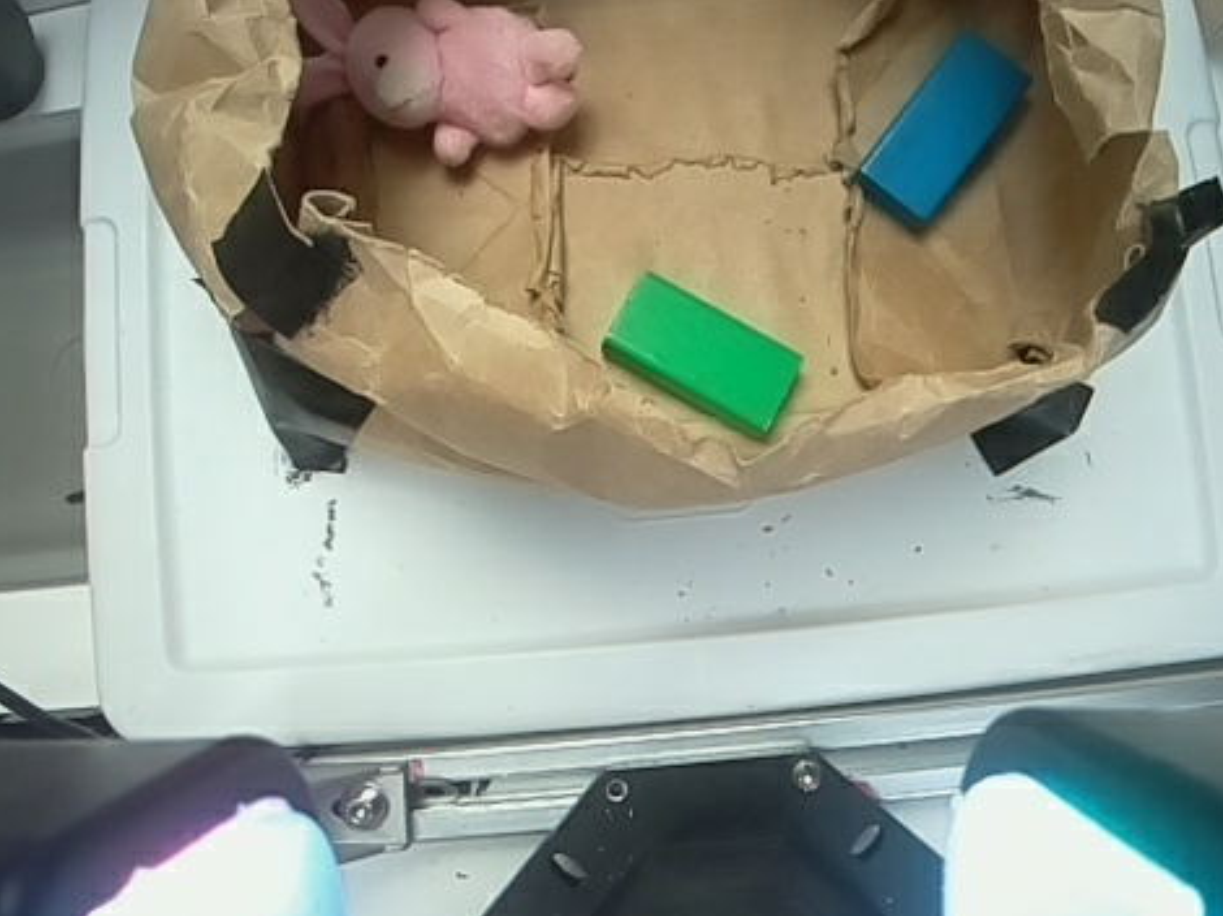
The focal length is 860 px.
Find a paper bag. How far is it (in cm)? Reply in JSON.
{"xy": [214, 115], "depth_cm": 18.9}
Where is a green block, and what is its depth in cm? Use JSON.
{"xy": [706, 355], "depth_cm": 28.1}
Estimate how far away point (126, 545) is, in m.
0.294
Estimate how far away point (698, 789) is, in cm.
25.4
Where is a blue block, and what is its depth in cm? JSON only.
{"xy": [945, 131], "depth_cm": 28.0}
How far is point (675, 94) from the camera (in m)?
0.303
